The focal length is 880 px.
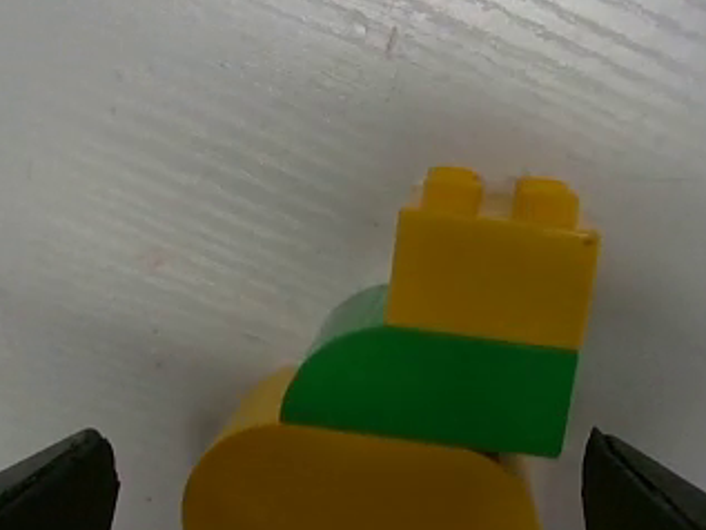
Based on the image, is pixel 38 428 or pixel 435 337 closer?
pixel 435 337

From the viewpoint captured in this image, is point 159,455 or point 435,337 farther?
point 159,455

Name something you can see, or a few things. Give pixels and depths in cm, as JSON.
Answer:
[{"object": "yellow studded lego", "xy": [497, 268], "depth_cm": 13.9}, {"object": "yellow oval lego", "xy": [361, 528], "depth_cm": 14.9}, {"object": "green lego", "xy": [439, 384], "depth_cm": 14.2}]

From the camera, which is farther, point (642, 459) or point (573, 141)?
point (573, 141)

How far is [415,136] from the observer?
6.55 inches

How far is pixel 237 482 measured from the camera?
15.0cm

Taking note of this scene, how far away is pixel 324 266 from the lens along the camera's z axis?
173 mm

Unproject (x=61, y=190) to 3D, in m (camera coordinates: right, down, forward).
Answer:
(-0.057, -0.014, 0.176)

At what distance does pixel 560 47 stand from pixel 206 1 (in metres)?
0.065

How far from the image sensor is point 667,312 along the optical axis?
0.549 feet

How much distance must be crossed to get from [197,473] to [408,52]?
8.5 centimetres

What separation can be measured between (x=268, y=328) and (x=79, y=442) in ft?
0.161

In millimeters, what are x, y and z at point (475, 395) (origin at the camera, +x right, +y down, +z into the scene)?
(20, 22, 142)

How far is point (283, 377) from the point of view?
0.170 m

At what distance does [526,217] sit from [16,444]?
121mm

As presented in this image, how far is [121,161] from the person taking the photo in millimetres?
173

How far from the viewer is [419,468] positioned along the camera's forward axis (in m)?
0.146

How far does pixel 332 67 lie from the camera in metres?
0.166
